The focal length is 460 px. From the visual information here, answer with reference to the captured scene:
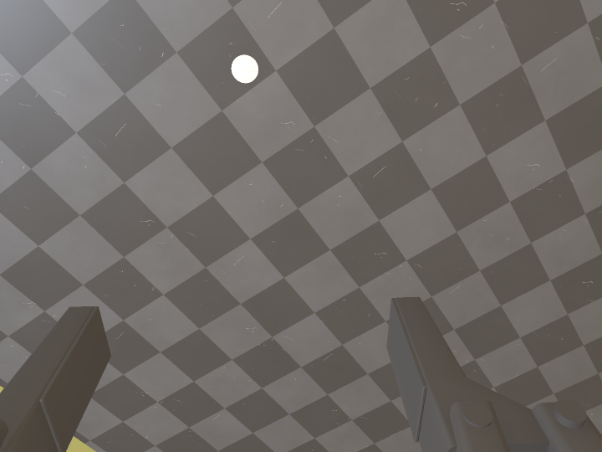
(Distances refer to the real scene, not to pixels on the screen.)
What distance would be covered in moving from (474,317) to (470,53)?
0.26m

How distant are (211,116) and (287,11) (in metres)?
0.10

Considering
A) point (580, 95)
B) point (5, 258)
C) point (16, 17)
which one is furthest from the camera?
point (5, 258)

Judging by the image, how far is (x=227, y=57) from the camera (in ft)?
1.11

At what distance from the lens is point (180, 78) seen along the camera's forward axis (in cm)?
34.4

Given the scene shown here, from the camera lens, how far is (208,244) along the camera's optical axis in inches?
16.26

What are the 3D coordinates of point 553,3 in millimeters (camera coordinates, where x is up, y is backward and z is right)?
(161, -331, 183)

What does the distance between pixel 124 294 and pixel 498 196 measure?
1.170ft

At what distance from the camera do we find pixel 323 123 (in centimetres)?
36.5

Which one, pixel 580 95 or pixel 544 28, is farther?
pixel 580 95

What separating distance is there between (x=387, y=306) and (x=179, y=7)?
0.32 metres

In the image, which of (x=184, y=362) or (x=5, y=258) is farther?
(x=184, y=362)

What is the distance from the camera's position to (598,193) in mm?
405

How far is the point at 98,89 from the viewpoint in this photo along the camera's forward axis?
34.6 centimetres

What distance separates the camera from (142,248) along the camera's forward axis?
412 millimetres

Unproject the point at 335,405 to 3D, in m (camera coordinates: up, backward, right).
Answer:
(-0.204, -0.518, 0.039)

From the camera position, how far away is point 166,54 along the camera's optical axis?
33.6cm
